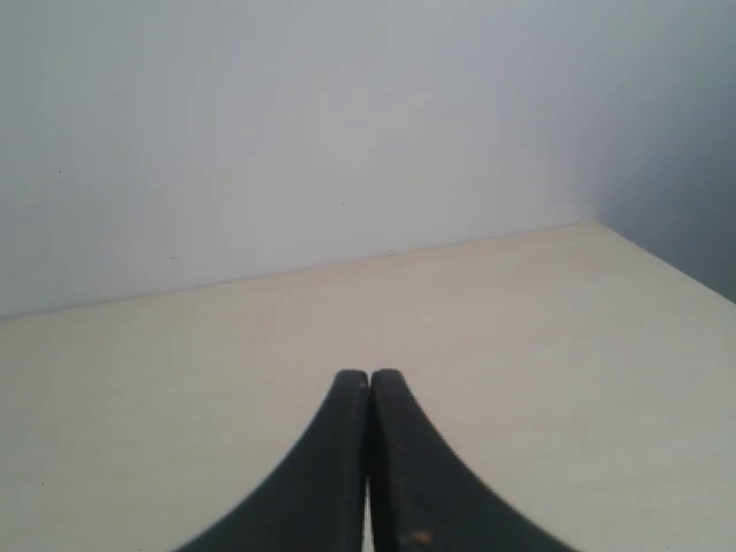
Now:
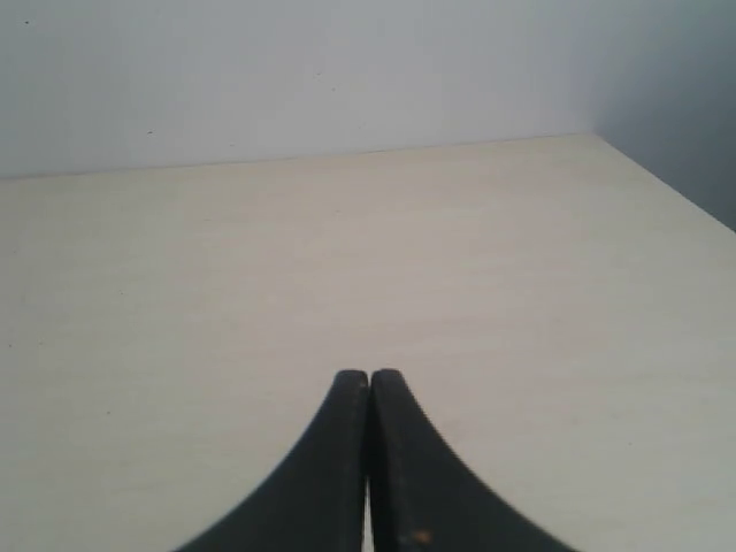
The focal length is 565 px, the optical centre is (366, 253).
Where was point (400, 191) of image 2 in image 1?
[417, 295]
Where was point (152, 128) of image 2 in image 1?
[179, 254]
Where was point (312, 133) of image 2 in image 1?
[328, 245]
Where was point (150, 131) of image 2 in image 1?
[176, 257]
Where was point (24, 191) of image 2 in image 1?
[60, 324]
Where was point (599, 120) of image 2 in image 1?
[603, 209]
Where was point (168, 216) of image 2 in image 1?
[195, 339]
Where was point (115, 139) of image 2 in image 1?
[145, 268]
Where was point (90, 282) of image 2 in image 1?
[123, 412]
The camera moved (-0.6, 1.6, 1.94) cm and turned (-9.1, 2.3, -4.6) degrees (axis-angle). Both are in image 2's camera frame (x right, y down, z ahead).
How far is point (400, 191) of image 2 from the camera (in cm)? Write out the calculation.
Same point in image 1: (417, 295)
Lens distortion: small
Without the rotation = (417, 295) rotated by (9.1, -2.3, 4.6) degrees = (394, 208)
Disparity in y = 208 − 191 = 17 px
Pixels from centre = 208 − 253 = -45 px
Depth = (focal length × move down − pixels from centre × move ahead) / disparity = (565 × 1.6 − (-45) × 1.94) / 17 = (904 − (-87.3)) / 17 = 991.3 / 17 = 58.3 cm
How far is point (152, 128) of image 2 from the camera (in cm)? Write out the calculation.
Same point in image 1: (179, 254)
Lens distortion: small
Without the rotation = (179, 254) rotated by (9.1, -2.3, 4.6) degrees = (155, 146)
Disparity in y = 146 − 128 = 18 px
Pixels from centre = 146 − 253 = -107 px
Depth = (focal length × move down − pixels from centre × move ahead) / disparity = (565 × 1.6 − (-107) × 1.94) / 18 = (904 − (-207.58)) / 18 = 1111.58 / 18 = 61.8 cm
